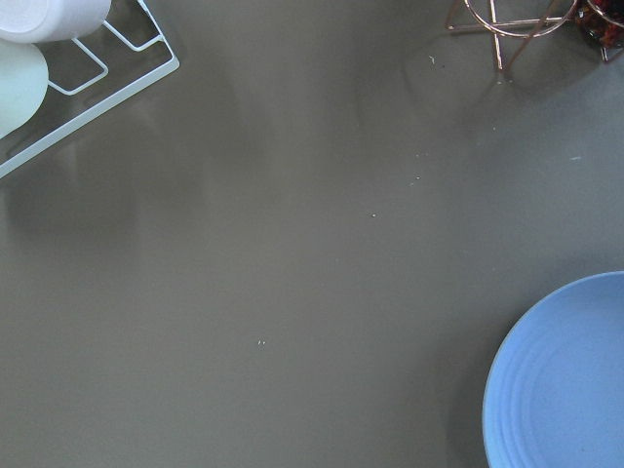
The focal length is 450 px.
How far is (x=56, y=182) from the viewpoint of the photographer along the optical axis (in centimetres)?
40.2

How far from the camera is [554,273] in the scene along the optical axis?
36.8cm

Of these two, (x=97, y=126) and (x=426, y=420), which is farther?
(x=97, y=126)

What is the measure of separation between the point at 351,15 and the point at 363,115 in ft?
0.30

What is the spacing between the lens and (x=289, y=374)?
0.37 meters

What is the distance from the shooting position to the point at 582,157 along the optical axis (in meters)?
0.38

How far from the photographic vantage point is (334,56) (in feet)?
1.30

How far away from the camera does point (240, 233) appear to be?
0.39 meters

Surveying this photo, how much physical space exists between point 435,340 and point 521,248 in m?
0.10

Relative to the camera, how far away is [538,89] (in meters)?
0.38

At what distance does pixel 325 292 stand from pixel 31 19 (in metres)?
0.27

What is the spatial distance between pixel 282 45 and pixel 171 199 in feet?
0.55

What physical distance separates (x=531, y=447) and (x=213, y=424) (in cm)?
25.2

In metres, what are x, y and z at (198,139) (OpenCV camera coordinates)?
(-0.100, -0.085, 0.397)

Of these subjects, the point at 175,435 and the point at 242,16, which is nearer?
the point at 175,435

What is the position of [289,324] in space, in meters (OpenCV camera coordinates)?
(-0.019, 0.072, 0.375)

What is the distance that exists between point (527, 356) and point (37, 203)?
43.2 centimetres

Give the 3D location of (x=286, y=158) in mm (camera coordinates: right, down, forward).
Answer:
(-23, -67, 391)

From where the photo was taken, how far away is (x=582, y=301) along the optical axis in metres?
0.35

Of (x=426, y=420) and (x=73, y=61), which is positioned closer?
(x=426, y=420)

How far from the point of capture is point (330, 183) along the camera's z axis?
0.39 meters
